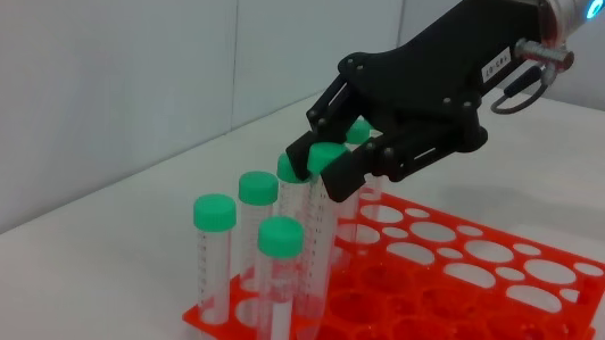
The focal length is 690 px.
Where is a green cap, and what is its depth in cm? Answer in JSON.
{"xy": [280, 232], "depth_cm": 31.9}
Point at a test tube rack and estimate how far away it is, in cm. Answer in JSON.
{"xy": [452, 312], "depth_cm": 38.5}
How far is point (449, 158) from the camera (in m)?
0.696
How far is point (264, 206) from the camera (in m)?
0.364
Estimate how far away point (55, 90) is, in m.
0.530
